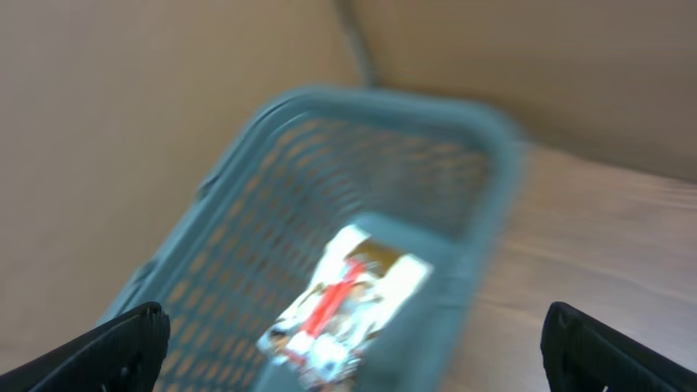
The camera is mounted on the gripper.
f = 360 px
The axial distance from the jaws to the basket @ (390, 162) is 33.7 centimetres.
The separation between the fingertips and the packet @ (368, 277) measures 43.0 centimetres.
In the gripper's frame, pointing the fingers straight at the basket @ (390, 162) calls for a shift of 5.0 centimetres to the right and 8.0 centimetres down.
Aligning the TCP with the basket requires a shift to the right.
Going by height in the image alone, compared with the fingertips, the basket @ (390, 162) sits higher.
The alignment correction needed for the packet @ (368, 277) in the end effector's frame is 2.7 centimetres to the right and 25.9 centimetres down.
